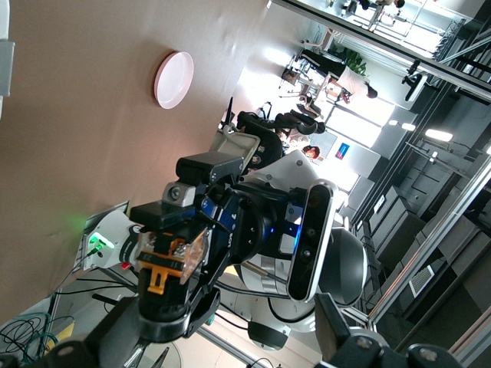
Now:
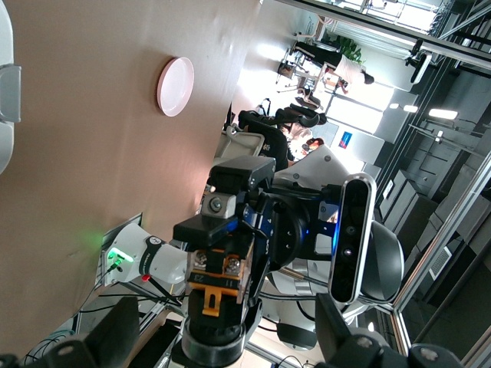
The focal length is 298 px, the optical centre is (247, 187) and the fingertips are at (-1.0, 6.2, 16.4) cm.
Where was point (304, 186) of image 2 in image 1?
[275, 187]
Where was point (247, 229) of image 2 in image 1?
[204, 219]
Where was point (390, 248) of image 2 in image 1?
[354, 254]
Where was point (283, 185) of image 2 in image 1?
[255, 184]
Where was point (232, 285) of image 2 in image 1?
[176, 266]
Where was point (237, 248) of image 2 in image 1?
[190, 234]
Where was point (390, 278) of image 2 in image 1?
[351, 283]
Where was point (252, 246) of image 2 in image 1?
[204, 235]
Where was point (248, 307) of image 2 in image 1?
[202, 293]
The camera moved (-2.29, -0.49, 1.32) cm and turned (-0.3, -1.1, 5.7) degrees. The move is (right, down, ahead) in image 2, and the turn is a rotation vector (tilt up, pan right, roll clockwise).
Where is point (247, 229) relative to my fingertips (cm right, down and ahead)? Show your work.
Same point in image 1: (204, 219)
Lens distortion: small
Without the rotation = (204, 219) rotated by (0.3, 1.1, -5.7) degrees = (213, 221)
Disparity in x = 213 − 247 = -34 px
Pixels from centre = 213 − 247 = -34 px
Depth = (focal length × move right − pixels from centre × move ahead) ÷ disparity = (298 × (-2.29) − (-34) × 1.32) ÷ (-34) = (-682.42 − (-44.88)) ÷ (-34) = -637.54 ÷ (-34) = 18.8 cm
Right of the camera = (x − centre x) × depth ÷ focal length = (247 − 247) × 18.8 ÷ 298 = 0.0 cm
Down from the camera = (y − centre y) × depth ÷ focal length = (229 − 187) × 18.8 ÷ 298 = 2.6 cm
From the fingertips = (right, down, depth) − fingertips = (0.0, 2.6, 18.8) − (-1.0, 6.2, 16.4) = (1.0, -3.6, 2.4) cm
Would closing now pinch that exact spot? no
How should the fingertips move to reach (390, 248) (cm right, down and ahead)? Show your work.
Same point in image 1: (354, 254)
Lens distortion: small
Without the rotation = (354, 254) rotated by (0.3, 1.1, -5.7) degrees = (366, 242)
Disparity in x = 366 − 390 = -24 px
Pixels from centre = 366 − 247 = 119 px
Depth = (focal length × move right − pixels from centre × move ahead) ÷ disparity = (298 × (-2.29) − 119 × 1.32) ÷ (-24) = (-682.42 − 157.08) ÷ (-24) = -839.5 ÷ (-24) = 35.0 cm
Right of the camera = (x − centre x) × depth ÷ focal length = (390 − 247) × 35.0 ÷ 298 = 16.8 cm
Down from the camera = (y − centre y) × depth ÷ focal length = (248 − 187) × 35.0 ÷ 298 = 7.2 cm
From the fingertips = (right, down, depth) − fingertips = (16.8, 7.2, 35.0) − (-1.0, 6.2, 16.4) = (17.8, 1.0, 18.6) cm
Would closing now pinch that exact spot? no
